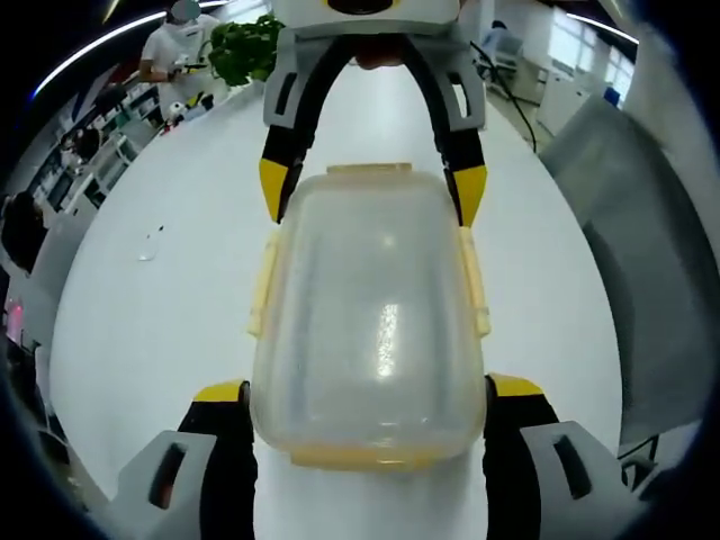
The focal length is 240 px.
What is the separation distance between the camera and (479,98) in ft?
0.303

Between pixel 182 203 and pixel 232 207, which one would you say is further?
pixel 182 203

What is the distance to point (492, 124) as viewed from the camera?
335 mm

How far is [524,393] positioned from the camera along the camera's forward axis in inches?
3.53

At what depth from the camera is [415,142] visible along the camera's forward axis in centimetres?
29.7

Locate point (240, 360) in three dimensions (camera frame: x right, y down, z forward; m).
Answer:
(-0.104, 0.074, 0.168)

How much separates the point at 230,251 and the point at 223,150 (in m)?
0.270

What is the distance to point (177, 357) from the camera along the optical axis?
16.9 cm

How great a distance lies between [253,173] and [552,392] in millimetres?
424

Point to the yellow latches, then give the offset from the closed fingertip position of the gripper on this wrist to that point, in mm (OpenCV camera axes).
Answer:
(474, 281), offset (83, -43, 42)

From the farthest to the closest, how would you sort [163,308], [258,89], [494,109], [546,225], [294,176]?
[258,89]
[494,109]
[546,225]
[163,308]
[294,176]

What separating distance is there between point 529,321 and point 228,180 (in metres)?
0.403

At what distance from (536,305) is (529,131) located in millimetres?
2815

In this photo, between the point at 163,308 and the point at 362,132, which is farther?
the point at 362,132

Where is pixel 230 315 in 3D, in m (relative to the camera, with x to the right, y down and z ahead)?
(-0.123, 0.040, 0.189)

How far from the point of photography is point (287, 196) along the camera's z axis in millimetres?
147

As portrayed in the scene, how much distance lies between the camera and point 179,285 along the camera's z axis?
209mm

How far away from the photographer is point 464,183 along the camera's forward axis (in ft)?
0.402
